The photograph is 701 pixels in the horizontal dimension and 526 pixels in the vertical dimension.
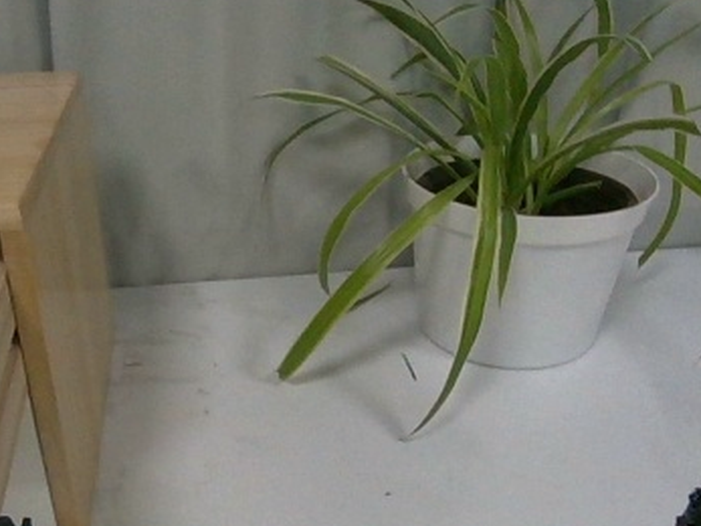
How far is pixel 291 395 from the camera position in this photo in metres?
0.58

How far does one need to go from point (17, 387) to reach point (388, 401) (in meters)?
0.30

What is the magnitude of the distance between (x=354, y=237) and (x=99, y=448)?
0.31 metres

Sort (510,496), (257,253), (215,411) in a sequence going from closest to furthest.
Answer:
(510,496)
(215,411)
(257,253)

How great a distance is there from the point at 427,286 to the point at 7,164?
0.34 metres

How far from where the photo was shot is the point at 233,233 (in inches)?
27.76

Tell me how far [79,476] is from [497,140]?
364 mm

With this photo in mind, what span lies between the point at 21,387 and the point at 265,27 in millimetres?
376

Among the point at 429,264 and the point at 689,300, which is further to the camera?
the point at 689,300

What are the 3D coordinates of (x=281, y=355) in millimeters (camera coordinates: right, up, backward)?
(-54, -72, -623)

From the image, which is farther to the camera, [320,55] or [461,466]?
[320,55]

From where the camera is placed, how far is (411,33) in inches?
24.72

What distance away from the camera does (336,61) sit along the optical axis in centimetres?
64.7

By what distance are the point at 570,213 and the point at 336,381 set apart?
0.725 ft

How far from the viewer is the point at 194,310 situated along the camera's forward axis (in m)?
0.68

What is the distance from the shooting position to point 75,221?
487 mm

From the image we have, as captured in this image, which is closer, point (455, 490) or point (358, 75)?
point (455, 490)

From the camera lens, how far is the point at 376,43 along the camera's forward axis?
0.66 meters

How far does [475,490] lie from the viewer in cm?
50.0

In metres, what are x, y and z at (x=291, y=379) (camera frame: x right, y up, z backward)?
(-0.044, -0.087, -0.596)

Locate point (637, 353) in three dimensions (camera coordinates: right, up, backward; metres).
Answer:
(0.220, -0.071, -0.648)

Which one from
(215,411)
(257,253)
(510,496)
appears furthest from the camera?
(257,253)

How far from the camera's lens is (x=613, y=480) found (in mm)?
515
